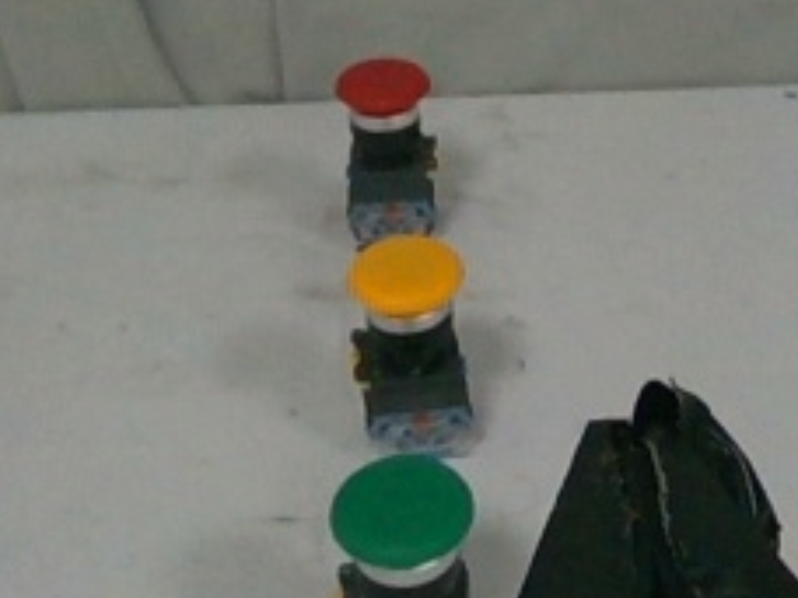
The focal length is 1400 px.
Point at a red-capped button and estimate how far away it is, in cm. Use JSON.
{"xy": [376, 85], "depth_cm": 55.7}
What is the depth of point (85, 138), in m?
0.672
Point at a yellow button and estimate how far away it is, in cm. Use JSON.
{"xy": [407, 274], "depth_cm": 45.2}
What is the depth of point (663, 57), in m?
0.677
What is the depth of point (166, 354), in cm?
53.8
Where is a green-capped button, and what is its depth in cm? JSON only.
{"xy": [400, 512], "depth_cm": 36.4}
